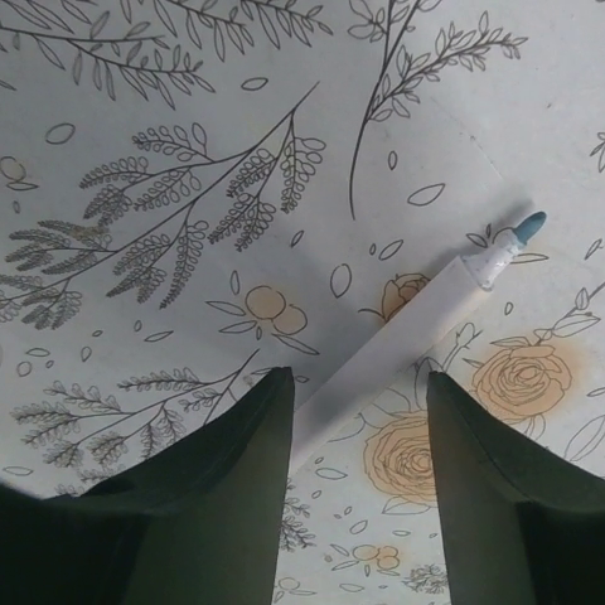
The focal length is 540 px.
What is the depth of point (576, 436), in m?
0.16
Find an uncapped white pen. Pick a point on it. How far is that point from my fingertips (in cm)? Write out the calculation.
Where the fingertips would meet: pixel (362, 376), depth ≈ 14.9 cm
Uncapped white pen: pixel (414, 328), depth ≈ 13.9 cm
Ahead = object depth - fingertip depth = 13.9 - 14.9 = -1.0 cm
Right of the fingertips ≈ 1.3 cm
Down from the fingertips ≈ -1.4 cm
Straight-line distance = √(ahead² + right² + down²) = √((-1.0)² + 1.3² + (-1.4)²) = 2.2 cm
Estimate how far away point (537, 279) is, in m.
0.14
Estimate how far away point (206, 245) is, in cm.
13.5
